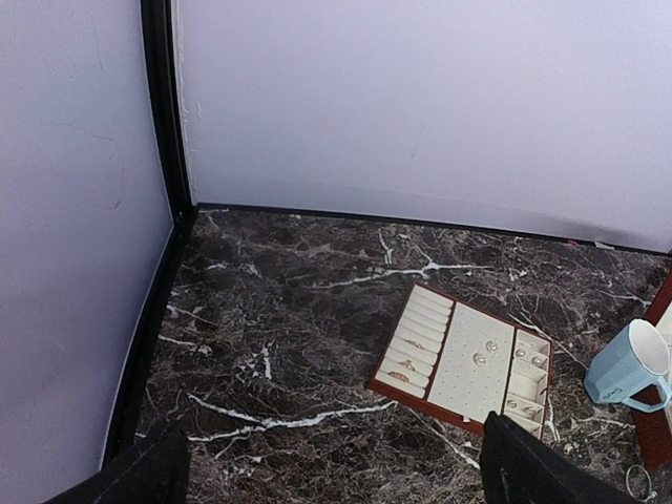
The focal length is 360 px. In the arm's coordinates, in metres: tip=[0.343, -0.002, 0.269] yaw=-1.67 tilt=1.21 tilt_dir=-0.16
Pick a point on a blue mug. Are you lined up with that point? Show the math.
Blue mug: at (633, 362)
Spot straight below the gripper: below the image
Offset right in the image ~ 0.373 m
Offset up in the image ~ 0.092 m
Image right, in the arm's axes = (cos(yaw), sin(yaw)) = (cos(-1.67), sin(-1.67)) = (-0.099, -0.995)
Image up, in the arm's axes = (-sin(yaw), cos(yaw)) = (0.995, -0.099)
Move = offset right * image right + offset up * image up = 0.373 * (-0.099, -0.995) + 0.092 * (0.995, -0.099) = (0.055, -0.380) m
Goal = tip + move = (0.343, -0.002) + (0.055, -0.380) = (0.398, -0.382) m
Length of the move = sqrt(0.055**2 + (-0.380)**2) = 0.384 m
Lined up (within 0.02 m)? 0.384 >= 0.02, so no
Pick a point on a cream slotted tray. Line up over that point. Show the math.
Cream slotted tray: at (456, 362)
Spot straight below the gripper: below the image
Offset right in the image ~ 0.174 m
Offset up in the image ~ 0.152 m
Image right, in the arm's axes = (cos(yaw), sin(yaw)) = (cos(-1.67), sin(-1.67)) = (-0.099, -0.995)
Image up, in the arm's axes = (-sin(yaw), cos(yaw)) = (0.995, -0.099)
Move = offset right * image right + offset up * image up = 0.174 * (-0.099, -0.995) + 0.152 * (0.995, -0.099) = (0.134, -0.188) m
Goal = tip + move = (0.343, -0.002) + (0.134, -0.188) = (0.477, -0.190) m
Length of the move = sqrt(0.134**2 + (-0.188)**2) = 0.231 m
Lined up already (within 0.02 m)? 0.231 >= 0.02, so no
